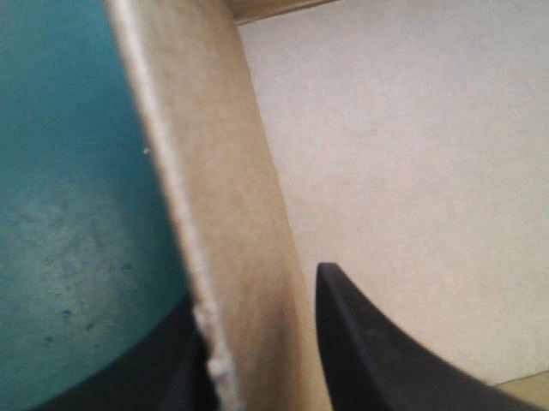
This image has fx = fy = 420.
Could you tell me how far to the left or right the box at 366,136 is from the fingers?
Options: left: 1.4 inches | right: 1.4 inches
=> right: 1.4 inches
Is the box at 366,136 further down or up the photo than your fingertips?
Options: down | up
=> up
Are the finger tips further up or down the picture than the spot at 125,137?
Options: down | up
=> down
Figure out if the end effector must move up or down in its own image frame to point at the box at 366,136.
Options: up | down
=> up
